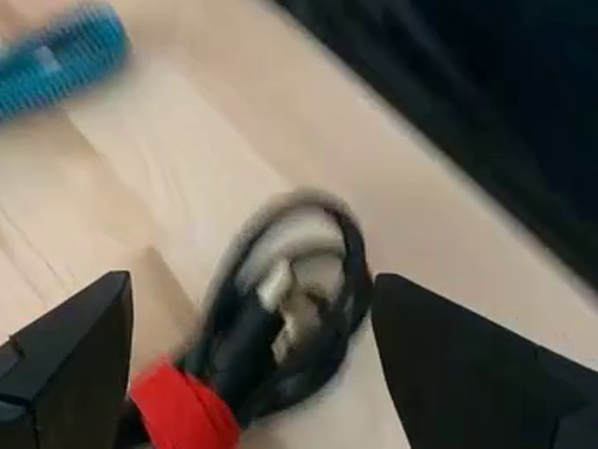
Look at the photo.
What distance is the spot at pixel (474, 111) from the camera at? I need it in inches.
around 8.7 inches

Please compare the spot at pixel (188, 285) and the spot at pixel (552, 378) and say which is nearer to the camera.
the spot at pixel (552, 378)

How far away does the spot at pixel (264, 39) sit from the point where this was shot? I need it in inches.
around 8.4 inches

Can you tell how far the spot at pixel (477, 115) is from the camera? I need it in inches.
around 8.7 inches

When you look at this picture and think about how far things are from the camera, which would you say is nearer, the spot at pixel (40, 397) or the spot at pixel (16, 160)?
the spot at pixel (40, 397)

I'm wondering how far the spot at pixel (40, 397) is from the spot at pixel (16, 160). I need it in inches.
around 5.4 inches

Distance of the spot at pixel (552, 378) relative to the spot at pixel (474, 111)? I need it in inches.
around 6.5 inches

